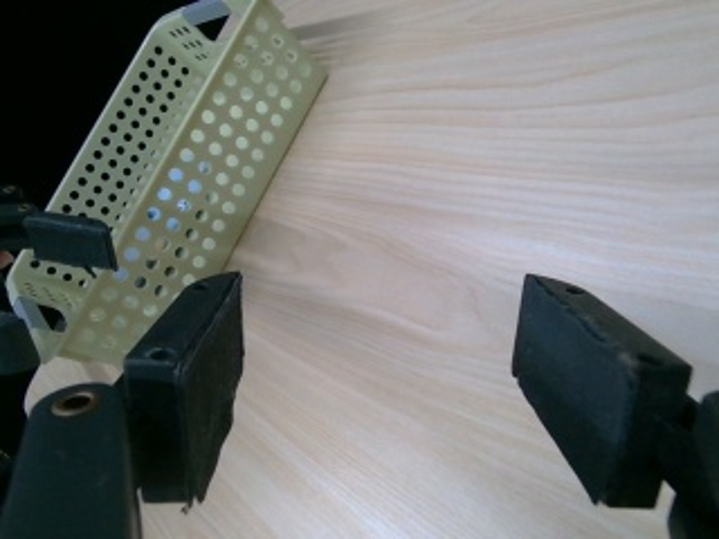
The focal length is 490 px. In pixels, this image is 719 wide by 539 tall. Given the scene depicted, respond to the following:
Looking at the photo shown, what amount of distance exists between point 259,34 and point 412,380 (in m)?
0.259

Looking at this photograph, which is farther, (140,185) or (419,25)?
(140,185)

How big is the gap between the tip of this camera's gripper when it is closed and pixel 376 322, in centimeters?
14.3

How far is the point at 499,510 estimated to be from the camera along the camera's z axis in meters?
0.183

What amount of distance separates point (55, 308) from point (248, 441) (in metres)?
0.265

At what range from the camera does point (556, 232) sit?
8.35 inches

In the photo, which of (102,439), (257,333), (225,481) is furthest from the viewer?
(257,333)

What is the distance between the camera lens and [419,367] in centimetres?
22.8

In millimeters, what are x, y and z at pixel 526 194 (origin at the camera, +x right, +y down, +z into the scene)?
(76, -35, 228)

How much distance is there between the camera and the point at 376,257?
27.2cm

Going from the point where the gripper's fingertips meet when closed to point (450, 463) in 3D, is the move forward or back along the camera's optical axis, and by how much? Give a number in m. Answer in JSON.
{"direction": "forward", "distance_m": 0.088}

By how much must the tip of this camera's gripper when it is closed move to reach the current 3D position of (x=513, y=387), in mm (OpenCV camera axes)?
(58, 40, 85)

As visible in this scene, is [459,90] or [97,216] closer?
[459,90]

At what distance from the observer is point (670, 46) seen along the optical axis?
0.214 metres

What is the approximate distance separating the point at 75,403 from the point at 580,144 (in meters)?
0.221

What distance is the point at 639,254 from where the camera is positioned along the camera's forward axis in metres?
0.188

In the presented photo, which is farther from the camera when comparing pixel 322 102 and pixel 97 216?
pixel 97 216

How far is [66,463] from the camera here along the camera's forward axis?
53 mm

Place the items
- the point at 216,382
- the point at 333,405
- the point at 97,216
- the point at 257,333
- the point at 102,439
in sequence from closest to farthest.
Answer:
the point at 102,439 < the point at 216,382 < the point at 333,405 < the point at 257,333 < the point at 97,216

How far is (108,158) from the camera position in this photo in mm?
472

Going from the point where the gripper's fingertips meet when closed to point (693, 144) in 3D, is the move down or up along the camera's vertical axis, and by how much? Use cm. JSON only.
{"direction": "up", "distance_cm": 5.4}

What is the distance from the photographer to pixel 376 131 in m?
0.316

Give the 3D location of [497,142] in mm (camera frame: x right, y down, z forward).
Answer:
(69, -64, 251)

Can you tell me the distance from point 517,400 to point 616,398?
0.425 ft

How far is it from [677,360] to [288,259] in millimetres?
268

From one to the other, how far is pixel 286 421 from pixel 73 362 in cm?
32.8

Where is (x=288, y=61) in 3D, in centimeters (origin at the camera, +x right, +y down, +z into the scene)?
(-5.3, -15.4, 35.8)
